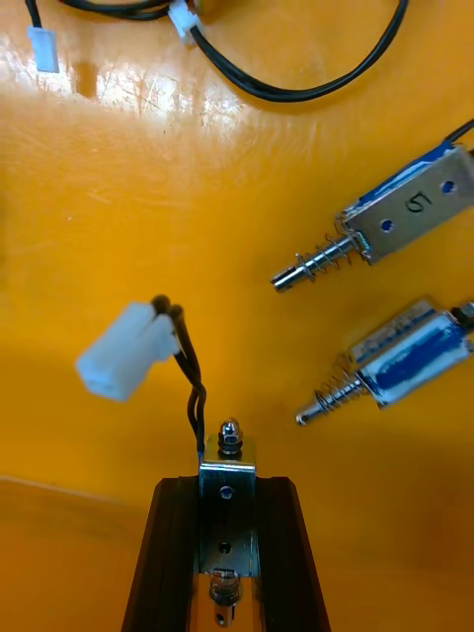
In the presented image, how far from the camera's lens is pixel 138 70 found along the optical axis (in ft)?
0.322

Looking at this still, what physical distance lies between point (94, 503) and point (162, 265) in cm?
9.1

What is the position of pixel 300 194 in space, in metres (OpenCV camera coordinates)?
(0.020, -0.030, 0.105)

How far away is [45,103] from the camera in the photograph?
0.102 metres

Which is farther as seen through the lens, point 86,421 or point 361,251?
point 86,421

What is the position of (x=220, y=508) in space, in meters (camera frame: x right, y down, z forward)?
(-0.002, 0.049, 0.094)

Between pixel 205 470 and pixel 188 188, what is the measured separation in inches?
2.89

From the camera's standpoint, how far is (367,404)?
0.122 metres

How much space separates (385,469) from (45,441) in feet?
0.381

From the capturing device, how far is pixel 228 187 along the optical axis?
0.346 ft

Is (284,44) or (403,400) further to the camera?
(403,400)

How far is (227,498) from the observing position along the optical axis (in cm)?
9.4

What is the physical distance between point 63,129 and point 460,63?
0.102 metres

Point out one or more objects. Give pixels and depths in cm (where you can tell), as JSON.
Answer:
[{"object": "bin", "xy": [118, 197], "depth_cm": 10.8}, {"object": "smooth white plastic plug", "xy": [124, 352]}]

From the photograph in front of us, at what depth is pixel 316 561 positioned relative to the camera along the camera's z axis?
136 millimetres

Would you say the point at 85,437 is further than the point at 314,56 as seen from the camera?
Yes

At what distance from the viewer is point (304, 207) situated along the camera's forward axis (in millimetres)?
106

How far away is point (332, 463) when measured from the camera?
130 mm
